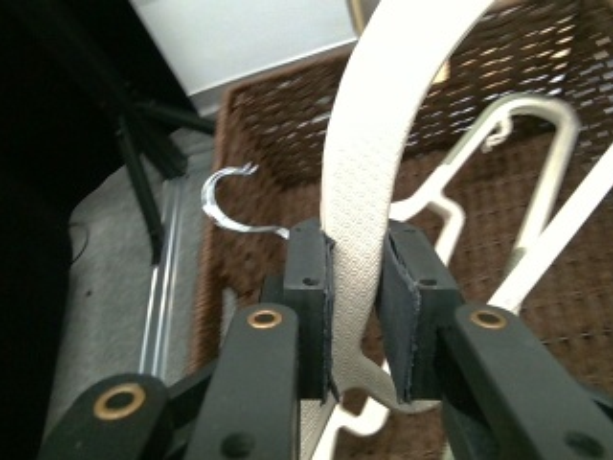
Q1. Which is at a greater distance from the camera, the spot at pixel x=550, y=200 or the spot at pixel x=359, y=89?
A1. the spot at pixel x=550, y=200

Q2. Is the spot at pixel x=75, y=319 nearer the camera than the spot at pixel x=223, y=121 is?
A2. no

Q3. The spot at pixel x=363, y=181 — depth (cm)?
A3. 8.5 cm

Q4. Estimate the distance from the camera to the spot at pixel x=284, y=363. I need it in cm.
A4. 6.1 cm

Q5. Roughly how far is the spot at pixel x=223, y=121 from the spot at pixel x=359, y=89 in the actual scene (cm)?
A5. 22.5 cm

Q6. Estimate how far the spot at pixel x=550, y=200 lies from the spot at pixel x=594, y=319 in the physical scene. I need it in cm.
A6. 8.8 cm

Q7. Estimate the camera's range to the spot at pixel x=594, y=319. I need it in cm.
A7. 25.4 cm

